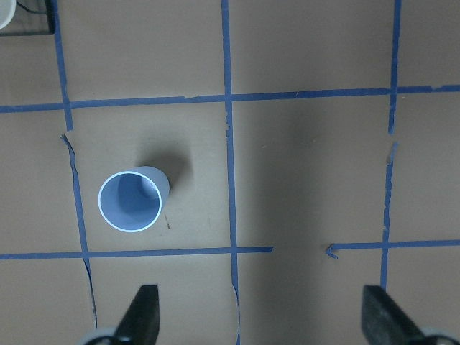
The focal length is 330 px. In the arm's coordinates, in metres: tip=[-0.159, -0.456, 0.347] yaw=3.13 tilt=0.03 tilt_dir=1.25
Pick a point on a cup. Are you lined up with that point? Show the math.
Cup: pixel (133, 195)
Spot straight below the gripper: (243, 178)
Offset right in the picture ≈ -0.168 m
Offset up in the picture ≈ -0.022 m
Picture right, in the arm's axes = (cos(yaw), sin(yaw)) = (cos(3.13), sin(3.13)) = (-1.000, 0.012)
Picture up, in the arm's axes = (-sin(yaw), cos(yaw)) = (-0.012, -1.000)
Move = offset right × picture right + offset up × picture up = -0.168 × (-1.000, 0.012) + (-0.022) × (-0.012, -1.000) = (0.168, 0.020) m
Goal = tip + move = (-0.159, -0.456) + (0.168, 0.020) = (0.009, -0.436) m
Distance to move = √(0.168² + 0.020²) = 0.169 m
Lined up (within 0.02 m)? 0.169 ≥ 0.02, so no
